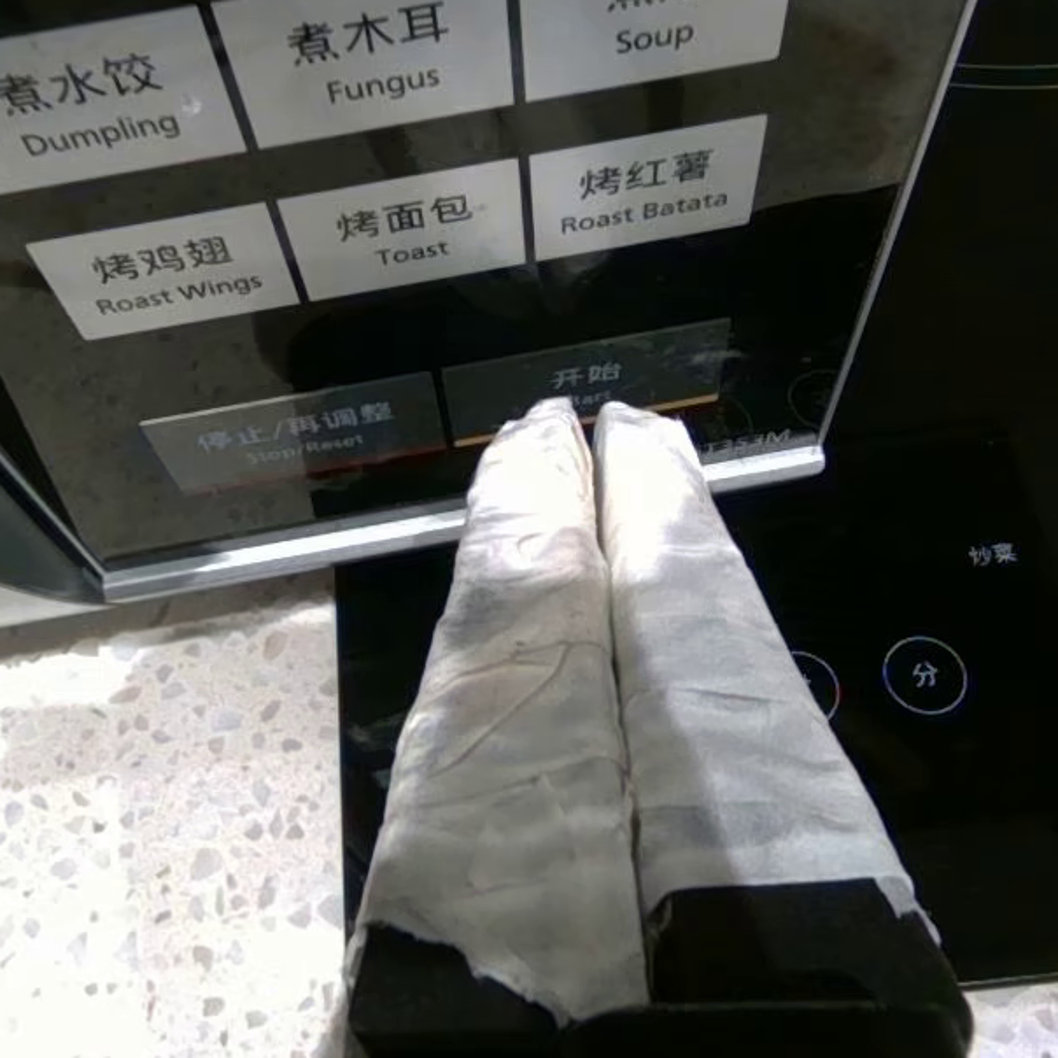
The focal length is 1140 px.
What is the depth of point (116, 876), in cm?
17.8
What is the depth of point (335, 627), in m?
0.194
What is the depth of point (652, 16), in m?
0.092
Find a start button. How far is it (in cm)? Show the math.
Pixel: (585, 379)
Edge pixels: (447, 406), (727, 359)
Apparent span = √((727 − 447)² + (406 − 359)²) = 284 px
Real span ≈ 3.4 cm
Distance = focal length × real span ÷ apparent span = 1140 × 3.4 ÷ 284 = 13.6 cm
